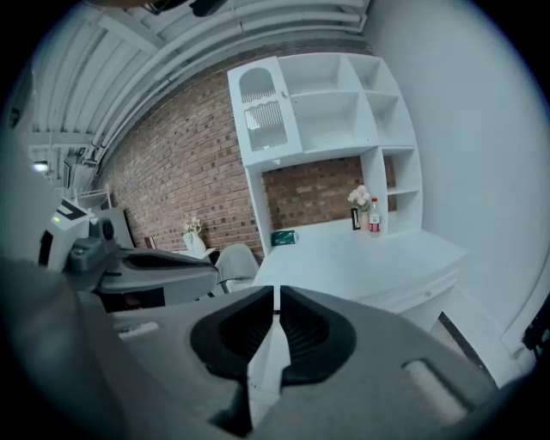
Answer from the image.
(1) distance the green box @ (284,237) and the red-capped bottle @ (375,216)
(A) 119 cm (B) 57 cm (C) 251 cm
Solution: (B)
(2) I'm trying to figure out if the green box @ (284,237) or the red-capped bottle @ (375,216) is closer to the camera. Which?
(A) the red-capped bottle (B) the green box
Solution: (A)
(3) How much distance separates the camera from the brick wall @ (180,162)?
(A) 176 cm (B) 55 cm (C) 98 cm (D) 31 cm
Solution: (C)
